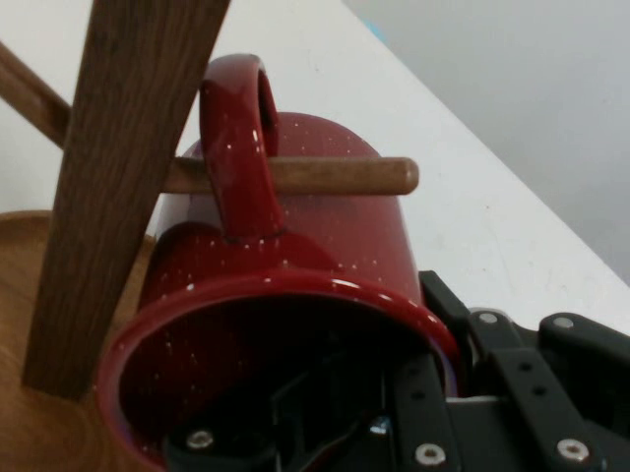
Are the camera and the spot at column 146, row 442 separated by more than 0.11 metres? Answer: Yes
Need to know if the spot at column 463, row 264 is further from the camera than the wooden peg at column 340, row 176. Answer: Yes
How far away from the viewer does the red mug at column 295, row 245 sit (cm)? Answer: 13 centimetres
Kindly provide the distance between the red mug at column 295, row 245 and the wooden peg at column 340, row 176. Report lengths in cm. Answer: 2 centimetres
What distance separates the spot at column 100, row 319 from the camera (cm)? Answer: 18 centimetres
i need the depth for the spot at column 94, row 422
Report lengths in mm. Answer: 224 millimetres
